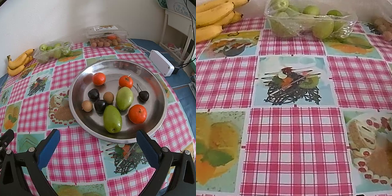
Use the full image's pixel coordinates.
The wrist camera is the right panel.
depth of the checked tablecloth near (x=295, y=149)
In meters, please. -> It's about 0.225 meters away.
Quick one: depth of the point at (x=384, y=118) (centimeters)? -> 26.2 centimeters, roughly.
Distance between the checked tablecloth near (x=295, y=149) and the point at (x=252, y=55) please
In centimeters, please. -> roughly 20.6 centimeters
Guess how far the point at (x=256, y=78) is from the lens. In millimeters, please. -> It's roughly 311 millimeters from the lens.
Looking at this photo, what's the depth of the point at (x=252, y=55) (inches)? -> Close to 13.9 inches.
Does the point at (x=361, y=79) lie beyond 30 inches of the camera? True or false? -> False.
